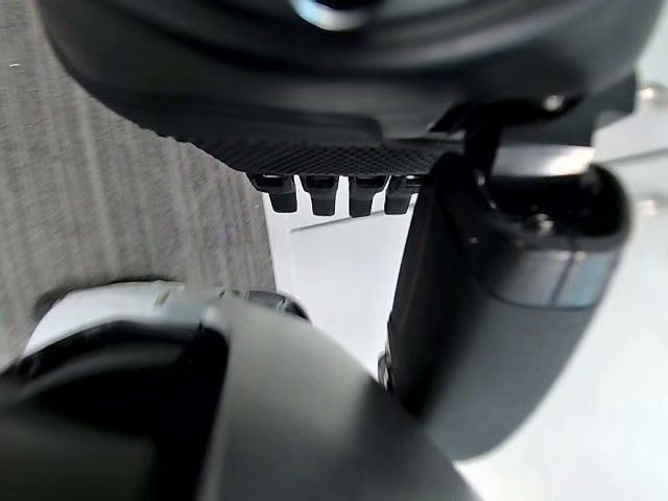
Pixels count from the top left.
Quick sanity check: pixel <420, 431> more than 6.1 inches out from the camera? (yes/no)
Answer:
no
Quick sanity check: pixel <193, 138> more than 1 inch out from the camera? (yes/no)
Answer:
yes
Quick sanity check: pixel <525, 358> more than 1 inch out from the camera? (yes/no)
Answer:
yes
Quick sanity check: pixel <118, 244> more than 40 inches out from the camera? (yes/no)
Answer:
no
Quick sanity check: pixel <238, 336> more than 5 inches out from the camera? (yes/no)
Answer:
no
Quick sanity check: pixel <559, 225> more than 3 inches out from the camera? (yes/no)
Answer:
no
